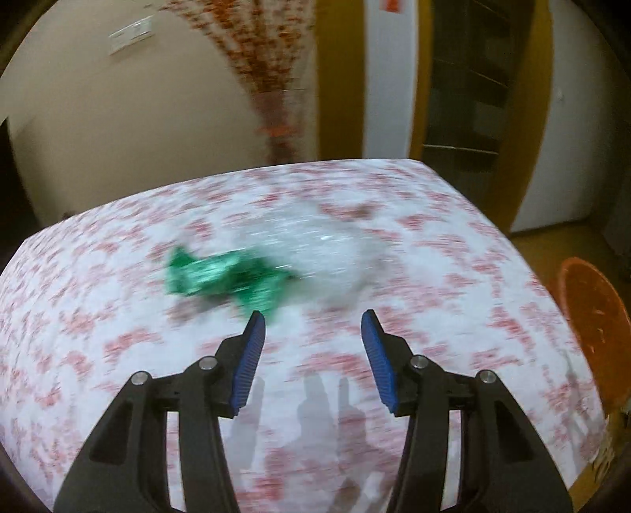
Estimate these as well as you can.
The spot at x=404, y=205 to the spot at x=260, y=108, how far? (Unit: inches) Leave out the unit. 12.5
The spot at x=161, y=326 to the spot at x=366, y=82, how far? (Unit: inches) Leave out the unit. 33.3
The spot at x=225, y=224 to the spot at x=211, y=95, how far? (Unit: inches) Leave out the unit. 23.3
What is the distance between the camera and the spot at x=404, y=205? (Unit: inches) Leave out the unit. 12.3
